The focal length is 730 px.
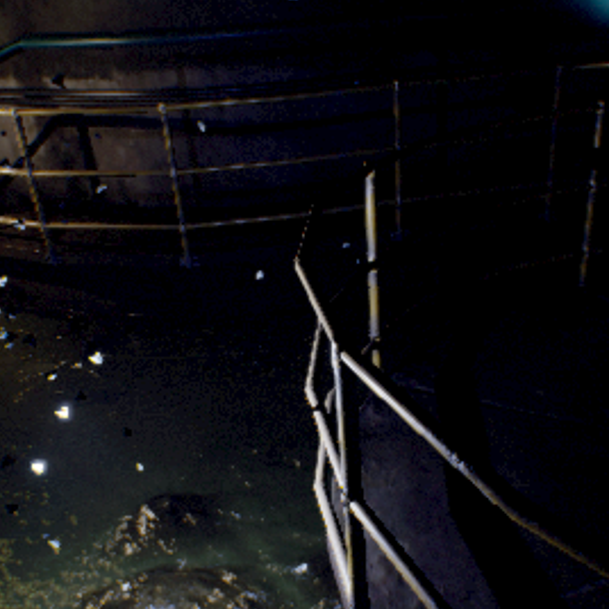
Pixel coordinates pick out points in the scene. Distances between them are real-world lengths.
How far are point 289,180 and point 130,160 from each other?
1.65 m

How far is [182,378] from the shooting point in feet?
20.9

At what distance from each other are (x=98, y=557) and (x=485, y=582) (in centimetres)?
241

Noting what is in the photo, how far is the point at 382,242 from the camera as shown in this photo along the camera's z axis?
6.55 m

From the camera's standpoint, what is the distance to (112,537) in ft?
14.1

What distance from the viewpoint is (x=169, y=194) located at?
25.0 feet

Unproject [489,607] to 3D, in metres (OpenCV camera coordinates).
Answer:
(0.68, 1.12, 2.59)

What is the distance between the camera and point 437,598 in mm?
1725

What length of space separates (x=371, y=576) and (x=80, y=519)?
2647 mm

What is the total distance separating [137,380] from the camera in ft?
21.0

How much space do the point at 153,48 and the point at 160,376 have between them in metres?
3.07

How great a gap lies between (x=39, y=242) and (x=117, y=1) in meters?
2.31

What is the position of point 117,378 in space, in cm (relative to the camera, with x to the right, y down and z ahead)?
(-160, 65, 625)

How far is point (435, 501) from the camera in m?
3.15

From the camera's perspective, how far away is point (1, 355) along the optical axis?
7064 mm

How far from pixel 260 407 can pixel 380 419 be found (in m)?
2.20

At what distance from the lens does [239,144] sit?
728 centimetres

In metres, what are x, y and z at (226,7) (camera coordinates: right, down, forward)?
(-0.70, -2.64, 6.74)
